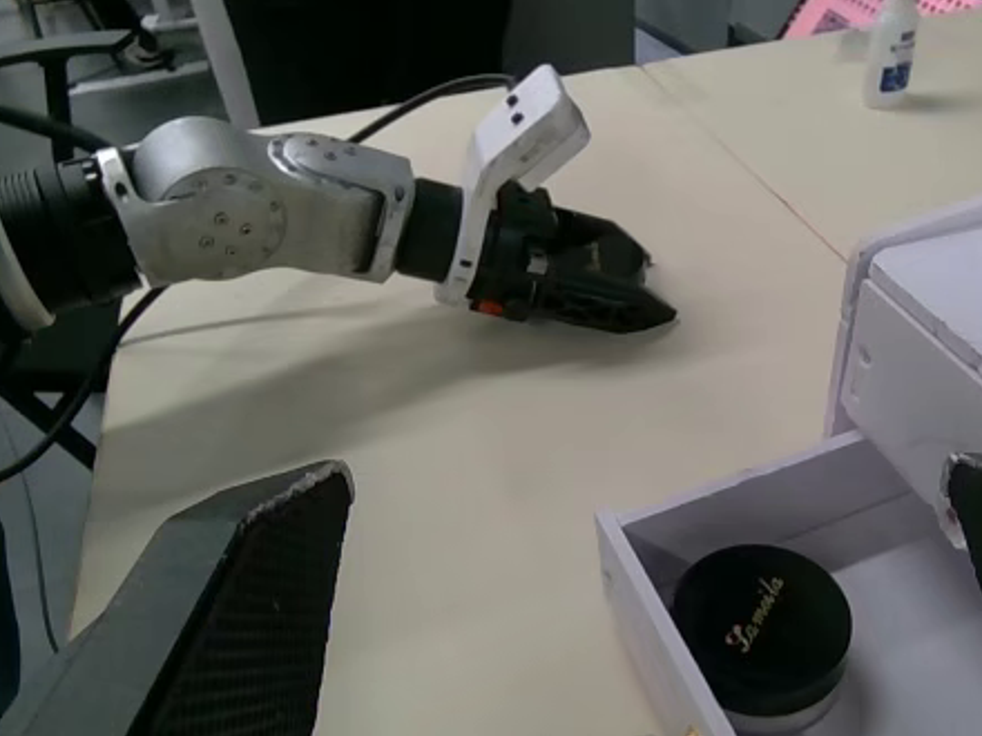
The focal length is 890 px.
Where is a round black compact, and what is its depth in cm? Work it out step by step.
Position in the image: (759, 614)
Opposite edges: (727, 550), (818, 716)
Size in pixels = sqrt((818 - 727)^2 + (716 - 550)^2) = 189 px
Real size ≈ 5.6 cm
Distance = focal length * real size / size in pixels = 890 * 5.6 / 189 = 26.4 cm
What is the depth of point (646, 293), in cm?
45.0
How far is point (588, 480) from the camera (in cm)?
37.6
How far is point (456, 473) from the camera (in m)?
0.382
